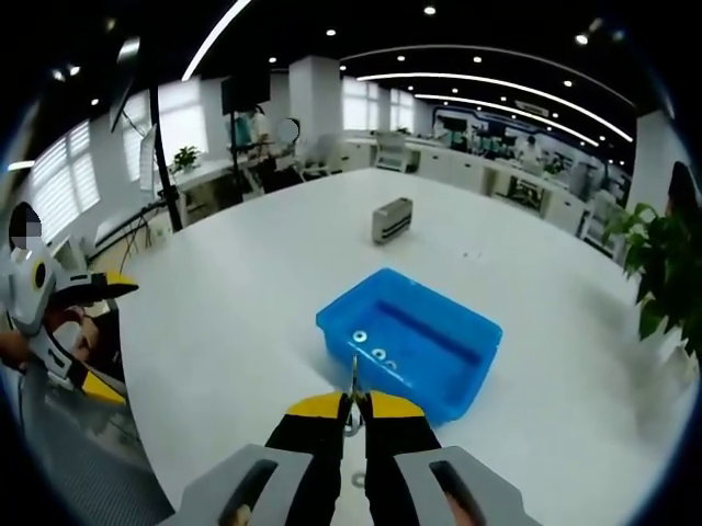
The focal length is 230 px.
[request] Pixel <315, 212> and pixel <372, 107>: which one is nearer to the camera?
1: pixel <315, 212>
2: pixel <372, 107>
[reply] 1
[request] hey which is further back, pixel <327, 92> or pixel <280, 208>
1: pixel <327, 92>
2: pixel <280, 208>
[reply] 1
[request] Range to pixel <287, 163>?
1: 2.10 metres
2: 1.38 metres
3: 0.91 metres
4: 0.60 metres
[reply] 1
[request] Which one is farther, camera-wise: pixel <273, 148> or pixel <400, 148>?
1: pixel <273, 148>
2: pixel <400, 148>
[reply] 2
